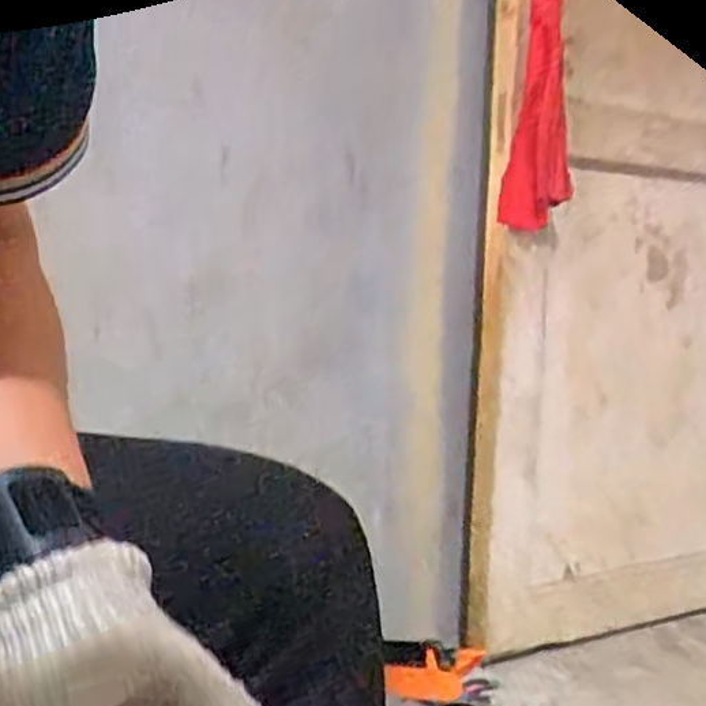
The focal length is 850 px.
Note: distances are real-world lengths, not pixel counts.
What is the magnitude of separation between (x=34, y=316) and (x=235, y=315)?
77.1cm

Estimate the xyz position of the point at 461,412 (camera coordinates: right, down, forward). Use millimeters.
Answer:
(169, 92, 1329)

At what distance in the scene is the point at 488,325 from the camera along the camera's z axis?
50.42 inches

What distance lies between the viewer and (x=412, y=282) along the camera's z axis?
1.37 meters

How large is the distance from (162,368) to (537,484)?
580 mm

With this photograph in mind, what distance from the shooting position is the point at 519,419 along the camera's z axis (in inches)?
50.92

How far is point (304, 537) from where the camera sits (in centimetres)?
37.0

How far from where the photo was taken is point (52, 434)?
1.107ft

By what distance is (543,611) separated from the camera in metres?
1.29

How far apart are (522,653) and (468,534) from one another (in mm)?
194

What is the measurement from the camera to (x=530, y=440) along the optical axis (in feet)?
4.19

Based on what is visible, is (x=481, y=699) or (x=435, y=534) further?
(x=435, y=534)

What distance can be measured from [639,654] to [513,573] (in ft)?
0.73

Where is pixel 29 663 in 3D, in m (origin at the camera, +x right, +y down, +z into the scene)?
(-0.096, 0.092, 0.249)

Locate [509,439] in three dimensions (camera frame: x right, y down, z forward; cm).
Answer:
(23.8, 13.2, 130.1)

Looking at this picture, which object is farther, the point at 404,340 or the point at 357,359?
the point at 404,340

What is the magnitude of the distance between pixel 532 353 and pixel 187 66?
2.083 feet

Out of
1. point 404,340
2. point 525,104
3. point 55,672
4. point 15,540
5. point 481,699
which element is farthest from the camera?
point 404,340

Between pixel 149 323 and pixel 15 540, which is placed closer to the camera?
pixel 15 540

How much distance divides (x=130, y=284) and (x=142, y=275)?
18mm

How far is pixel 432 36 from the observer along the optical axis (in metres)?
1.34

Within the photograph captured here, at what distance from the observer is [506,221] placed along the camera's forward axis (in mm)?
1260

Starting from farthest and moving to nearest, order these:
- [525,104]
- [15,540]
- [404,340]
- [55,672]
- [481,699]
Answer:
[404,340] → [525,104] → [481,699] → [15,540] → [55,672]
